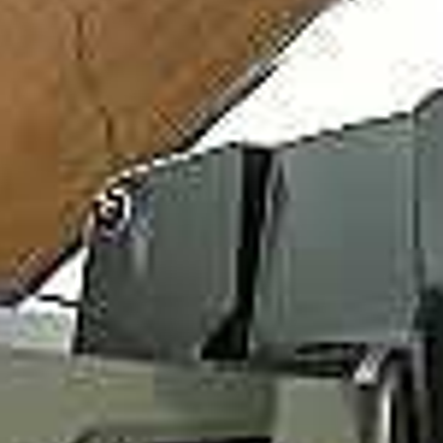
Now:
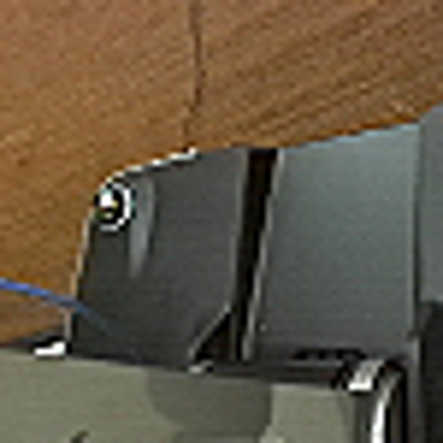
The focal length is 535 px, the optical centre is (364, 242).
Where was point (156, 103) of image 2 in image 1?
hidden
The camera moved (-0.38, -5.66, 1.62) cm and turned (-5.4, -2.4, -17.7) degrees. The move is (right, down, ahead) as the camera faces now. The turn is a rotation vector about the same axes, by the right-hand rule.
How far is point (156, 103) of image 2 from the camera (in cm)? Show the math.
Same point in image 1: hidden, so can't triangulate
Estimated depth ≈ 101.8 cm
